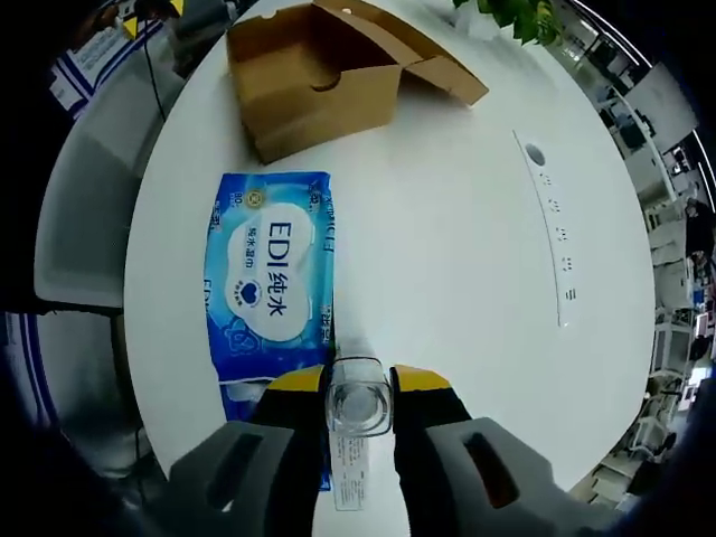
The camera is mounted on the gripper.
- depth to the blue wipes pack seen at x=270, y=289 (cm): 17.3
- relative depth the white table seen at x=448, y=224 wrt point x=321, y=352 (cm): 5.8
- point x=536, y=205 camera range (cm): 23.9
